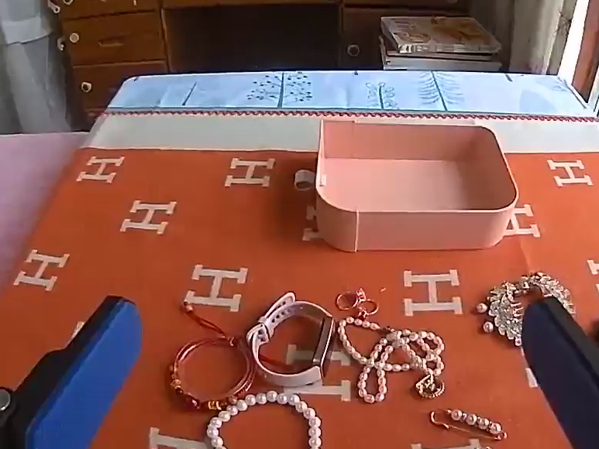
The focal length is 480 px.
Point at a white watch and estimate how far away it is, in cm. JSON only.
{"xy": [287, 308], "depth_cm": 33.7}
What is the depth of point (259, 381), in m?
0.300
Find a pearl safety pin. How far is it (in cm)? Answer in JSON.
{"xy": [459, 420], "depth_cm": 27.2}
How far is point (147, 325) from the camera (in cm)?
33.3
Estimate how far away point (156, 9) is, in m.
1.207
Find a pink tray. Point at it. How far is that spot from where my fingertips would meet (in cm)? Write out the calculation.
Where the fingertips would meet: at (332, 280), depth ≈ 13.1 cm
Pink tray: at (394, 186), depth ≈ 46.5 cm
Forward = object depth - fingertip depth = 46.5 - 13.1 = 33.4 cm
Right of the fingertips ≈ 6.1 cm
Down from the fingertips ≈ -0.6 cm
Distance = sqrt(forward^2 + right^2 + down^2) = sqrt(33.4^2 + 6.1^2 + (-0.6)^2) = 34.0 cm
